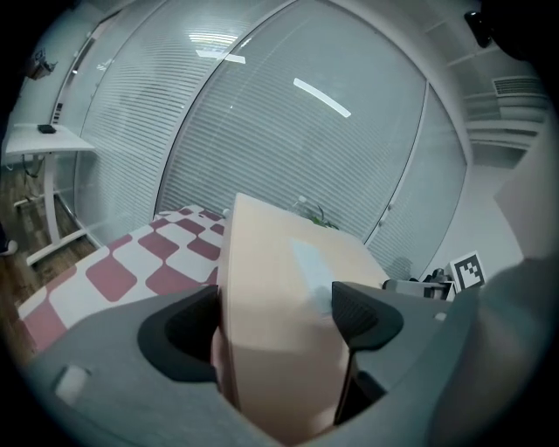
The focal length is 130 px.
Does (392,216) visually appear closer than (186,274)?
No

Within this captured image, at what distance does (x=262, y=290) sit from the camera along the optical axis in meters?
0.081

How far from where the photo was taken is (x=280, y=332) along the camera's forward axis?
6.3cm

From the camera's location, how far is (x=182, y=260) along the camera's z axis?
0.790ft

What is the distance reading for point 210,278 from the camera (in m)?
0.243

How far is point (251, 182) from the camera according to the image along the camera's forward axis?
53.2 cm

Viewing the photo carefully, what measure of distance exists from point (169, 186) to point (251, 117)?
18.80 inches

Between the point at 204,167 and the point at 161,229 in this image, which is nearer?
the point at 161,229

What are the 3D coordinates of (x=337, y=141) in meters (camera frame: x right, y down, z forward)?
(0.257, -0.358, 0.506)

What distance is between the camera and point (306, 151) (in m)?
0.511

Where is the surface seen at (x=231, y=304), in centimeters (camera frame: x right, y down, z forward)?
(-2.7, 4.6, 6.5)

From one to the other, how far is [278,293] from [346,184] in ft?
2.041

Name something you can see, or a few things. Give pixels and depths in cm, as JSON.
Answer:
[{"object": "folder", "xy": [279, 333], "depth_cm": 6.3}]

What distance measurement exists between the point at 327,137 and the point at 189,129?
599mm

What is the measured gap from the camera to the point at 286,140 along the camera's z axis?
490 mm

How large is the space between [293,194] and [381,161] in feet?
1.659

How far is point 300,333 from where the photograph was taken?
6.7 centimetres
